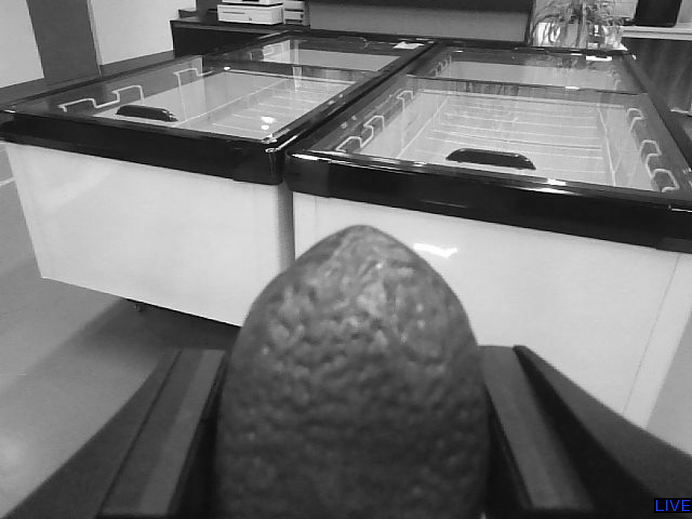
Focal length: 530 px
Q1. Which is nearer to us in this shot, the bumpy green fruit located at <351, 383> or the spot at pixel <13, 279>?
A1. bumpy green fruit located at <351, 383>

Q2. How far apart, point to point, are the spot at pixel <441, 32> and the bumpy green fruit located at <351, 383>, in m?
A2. 3.28

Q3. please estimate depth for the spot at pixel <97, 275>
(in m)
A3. 1.49

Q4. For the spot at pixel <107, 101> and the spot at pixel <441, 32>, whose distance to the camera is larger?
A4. spot at pixel <441, 32>

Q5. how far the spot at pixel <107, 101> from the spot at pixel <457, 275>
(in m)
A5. 1.21

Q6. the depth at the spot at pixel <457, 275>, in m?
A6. 1.08

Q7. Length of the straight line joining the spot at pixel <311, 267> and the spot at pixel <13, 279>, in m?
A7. 2.52

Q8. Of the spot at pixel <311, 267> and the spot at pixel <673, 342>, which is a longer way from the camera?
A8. spot at pixel <673, 342>

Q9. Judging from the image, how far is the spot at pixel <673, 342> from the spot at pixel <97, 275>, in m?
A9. 1.39

